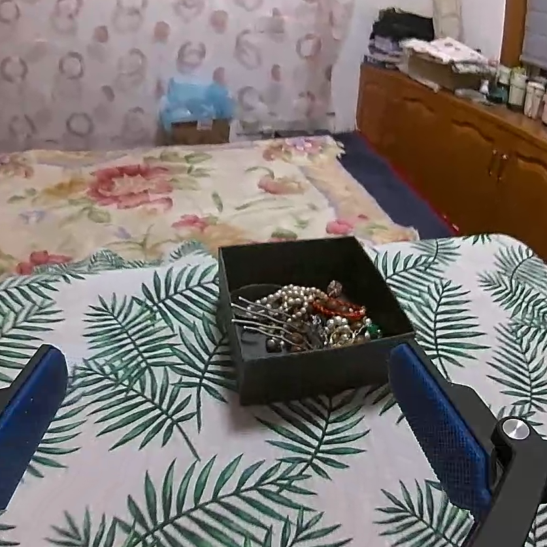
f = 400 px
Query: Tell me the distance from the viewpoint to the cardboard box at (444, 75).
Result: about 60 inches
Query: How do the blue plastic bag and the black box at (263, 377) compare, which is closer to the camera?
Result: the black box
